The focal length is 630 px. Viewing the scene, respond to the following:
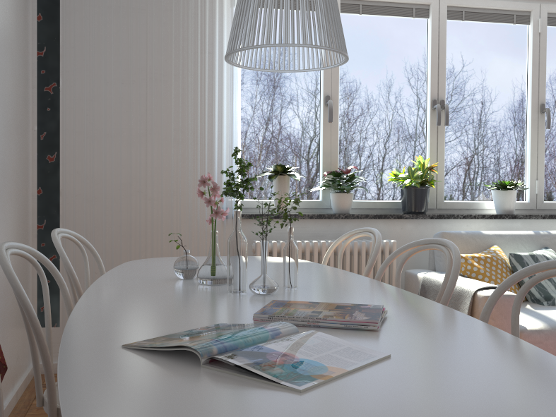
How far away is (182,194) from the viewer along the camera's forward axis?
12.1 feet

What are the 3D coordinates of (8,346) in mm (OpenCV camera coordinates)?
(-1302, 666, 3000)

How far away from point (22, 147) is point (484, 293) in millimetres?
2475

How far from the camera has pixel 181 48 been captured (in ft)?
12.0

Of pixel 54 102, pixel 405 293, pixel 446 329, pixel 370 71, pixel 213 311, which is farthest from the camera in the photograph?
pixel 370 71

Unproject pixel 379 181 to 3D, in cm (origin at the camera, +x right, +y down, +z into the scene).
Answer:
(69, -18, 428)

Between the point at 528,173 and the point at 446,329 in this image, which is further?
the point at 528,173

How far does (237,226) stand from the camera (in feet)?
5.85

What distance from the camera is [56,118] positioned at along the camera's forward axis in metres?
3.62

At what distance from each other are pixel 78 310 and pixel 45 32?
260 cm

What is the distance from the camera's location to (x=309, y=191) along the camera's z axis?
13.7 ft

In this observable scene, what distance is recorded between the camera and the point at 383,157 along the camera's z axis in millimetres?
4285

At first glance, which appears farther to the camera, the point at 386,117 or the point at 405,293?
the point at 386,117

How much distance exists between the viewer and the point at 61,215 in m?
3.62

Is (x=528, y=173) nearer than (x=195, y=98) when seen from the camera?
No

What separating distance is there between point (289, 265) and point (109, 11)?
2356 mm

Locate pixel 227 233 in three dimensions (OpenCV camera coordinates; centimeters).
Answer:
(-30, 15, 374)

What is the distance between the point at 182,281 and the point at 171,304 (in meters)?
0.41

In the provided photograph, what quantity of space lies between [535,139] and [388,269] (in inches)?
62.4

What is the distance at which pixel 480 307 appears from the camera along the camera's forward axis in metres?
2.99

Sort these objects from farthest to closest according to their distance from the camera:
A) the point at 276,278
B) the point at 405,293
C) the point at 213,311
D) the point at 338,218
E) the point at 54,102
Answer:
the point at 338,218 → the point at 54,102 → the point at 276,278 → the point at 405,293 → the point at 213,311

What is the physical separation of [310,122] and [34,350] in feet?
9.39

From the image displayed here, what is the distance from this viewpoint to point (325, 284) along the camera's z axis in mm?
1964
